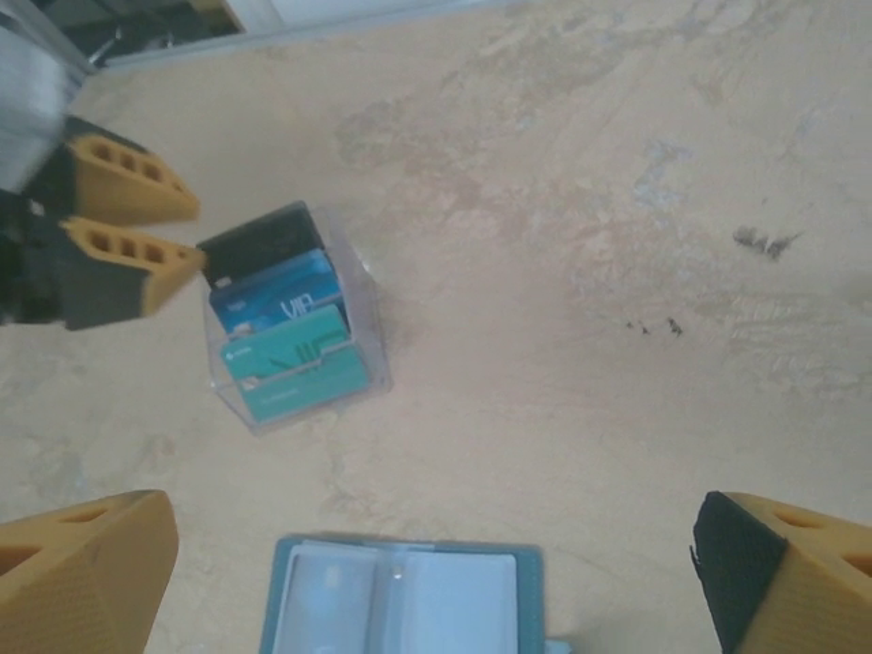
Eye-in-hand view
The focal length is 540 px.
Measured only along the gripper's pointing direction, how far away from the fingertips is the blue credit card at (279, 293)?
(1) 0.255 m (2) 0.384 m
1
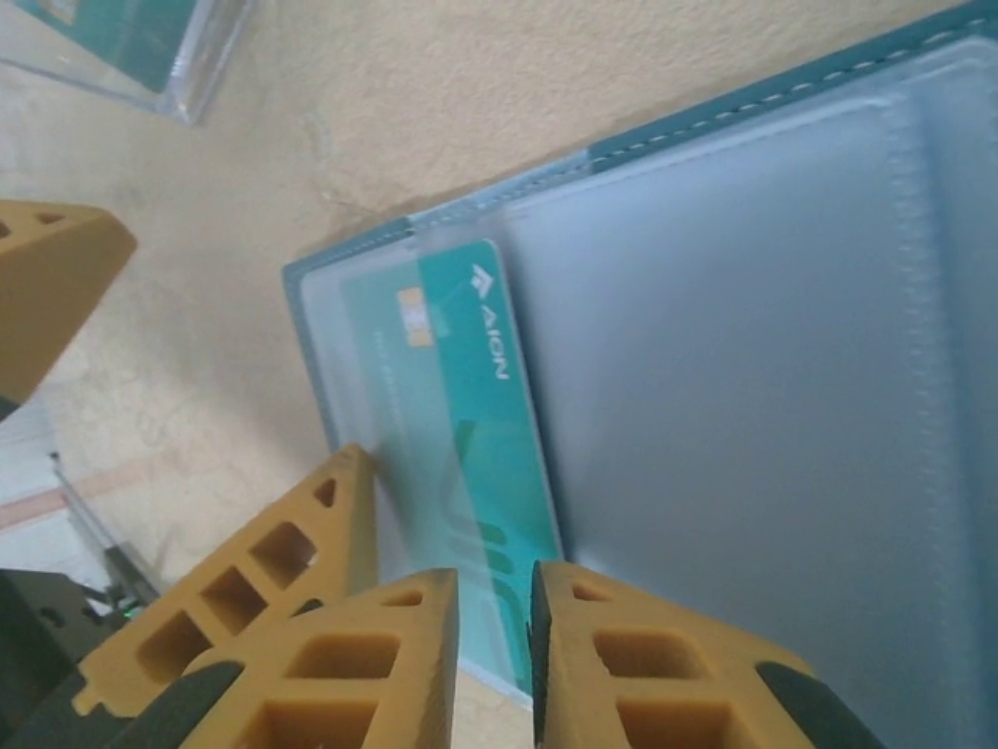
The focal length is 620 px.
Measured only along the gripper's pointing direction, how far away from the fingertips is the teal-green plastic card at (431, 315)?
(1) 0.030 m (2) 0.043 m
2
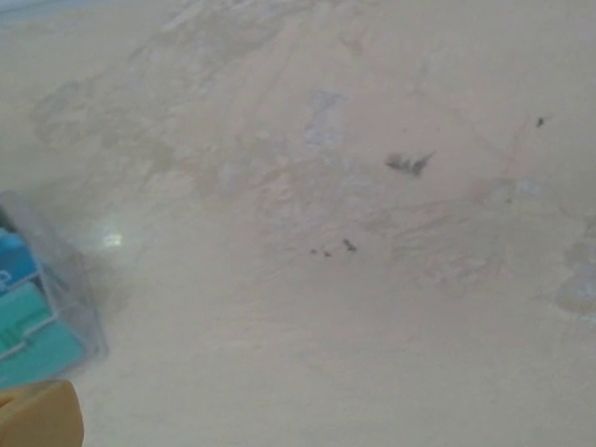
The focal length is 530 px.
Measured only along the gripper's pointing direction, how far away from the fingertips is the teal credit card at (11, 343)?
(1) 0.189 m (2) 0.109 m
1
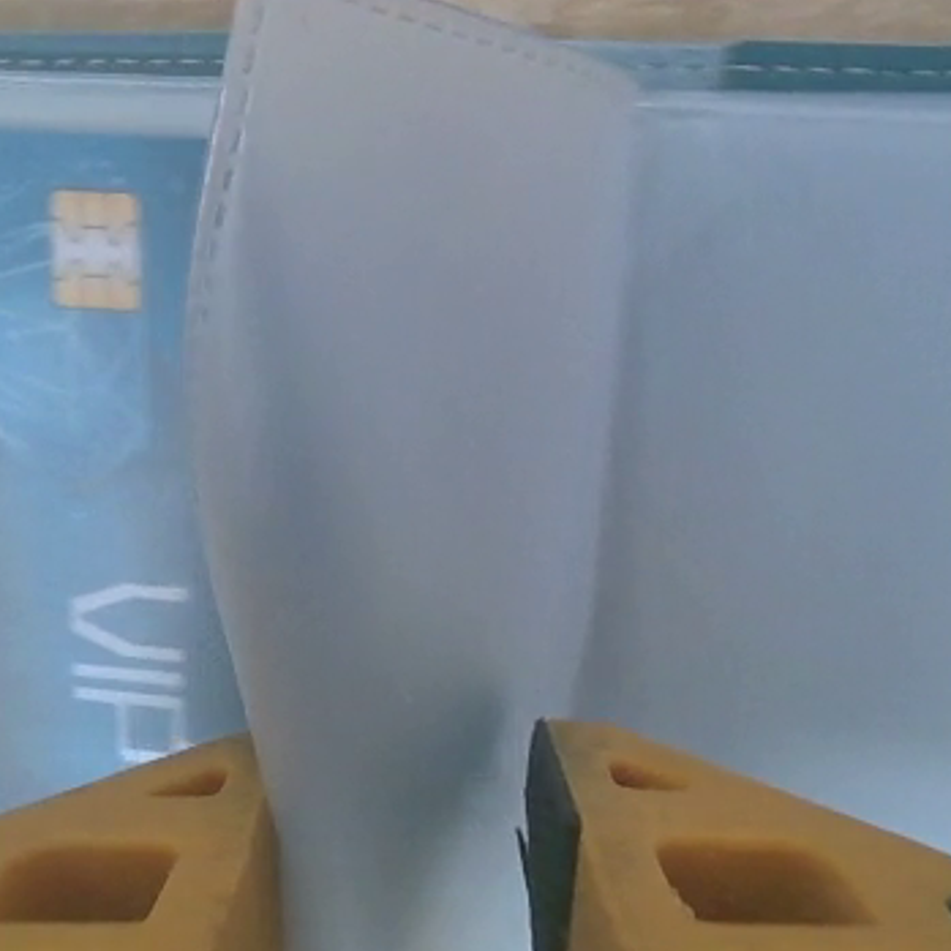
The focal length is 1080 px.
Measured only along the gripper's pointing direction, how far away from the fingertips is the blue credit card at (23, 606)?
0.022 m
